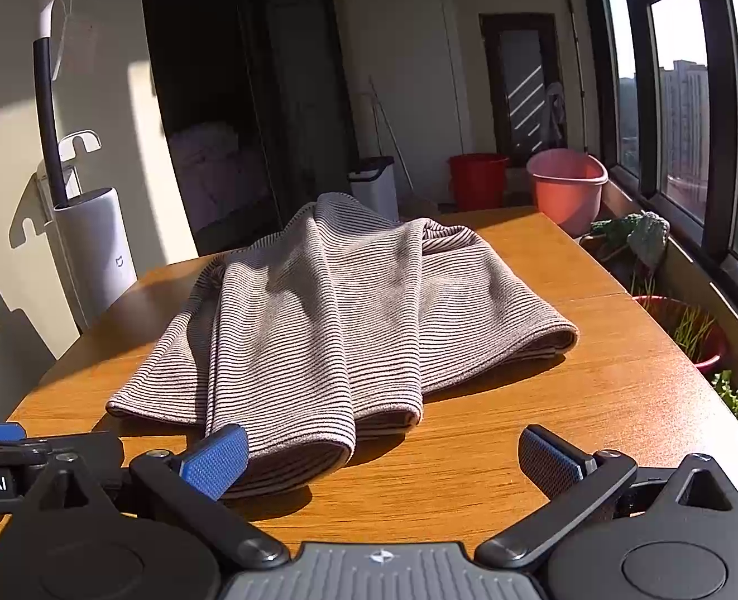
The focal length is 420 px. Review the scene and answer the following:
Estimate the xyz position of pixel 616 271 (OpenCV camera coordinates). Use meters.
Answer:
(0.932, -0.121, 1.373)

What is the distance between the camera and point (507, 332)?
248 millimetres

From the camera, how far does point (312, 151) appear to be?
2.24m

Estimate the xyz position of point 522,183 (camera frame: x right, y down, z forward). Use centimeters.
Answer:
(89.2, -69.4, 225.2)

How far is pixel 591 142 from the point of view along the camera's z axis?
2.06 meters

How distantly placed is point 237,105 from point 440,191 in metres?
1.30

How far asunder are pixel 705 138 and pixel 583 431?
4.782 ft

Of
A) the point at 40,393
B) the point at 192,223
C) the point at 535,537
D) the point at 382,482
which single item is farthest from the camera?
the point at 192,223

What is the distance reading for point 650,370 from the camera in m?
0.21

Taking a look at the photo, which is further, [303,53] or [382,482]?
[303,53]

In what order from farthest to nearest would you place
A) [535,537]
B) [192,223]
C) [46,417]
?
1. [192,223]
2. [46,417]
3. [535,537]

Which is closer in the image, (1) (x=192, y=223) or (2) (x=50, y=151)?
(2) (x=50, y=151)

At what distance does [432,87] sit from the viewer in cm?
216.3

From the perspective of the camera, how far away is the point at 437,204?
7.755 feet

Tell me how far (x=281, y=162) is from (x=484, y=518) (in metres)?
1.72

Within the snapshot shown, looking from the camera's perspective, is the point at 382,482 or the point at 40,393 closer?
the point at 382,482

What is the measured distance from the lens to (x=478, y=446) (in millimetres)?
196

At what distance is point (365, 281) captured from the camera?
0.28 meters

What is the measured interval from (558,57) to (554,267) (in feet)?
7.39

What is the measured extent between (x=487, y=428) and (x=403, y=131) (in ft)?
7.65

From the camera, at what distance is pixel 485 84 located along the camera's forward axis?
211.5 centimetres

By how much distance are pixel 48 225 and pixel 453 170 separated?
1961 millimetres

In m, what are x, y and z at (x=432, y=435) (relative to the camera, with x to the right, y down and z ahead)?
(0.034, 0.071, 0.209)
